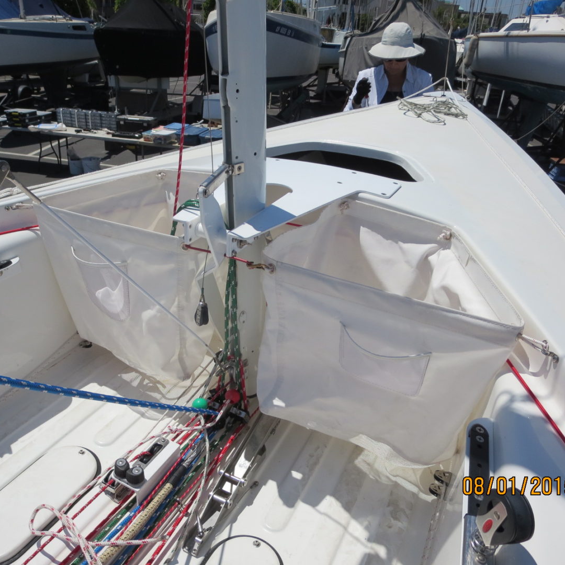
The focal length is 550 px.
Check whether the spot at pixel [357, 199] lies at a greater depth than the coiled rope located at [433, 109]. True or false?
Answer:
False.
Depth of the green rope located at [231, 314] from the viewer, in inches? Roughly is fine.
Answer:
Roughly 62 in.
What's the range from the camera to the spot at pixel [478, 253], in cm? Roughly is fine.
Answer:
Roughly 148 cm.
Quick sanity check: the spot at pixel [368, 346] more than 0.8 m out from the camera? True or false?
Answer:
True.
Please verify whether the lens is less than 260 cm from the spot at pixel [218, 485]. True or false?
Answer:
True.
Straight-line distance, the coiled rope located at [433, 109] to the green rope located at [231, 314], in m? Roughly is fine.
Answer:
Roughly 1.85 m.
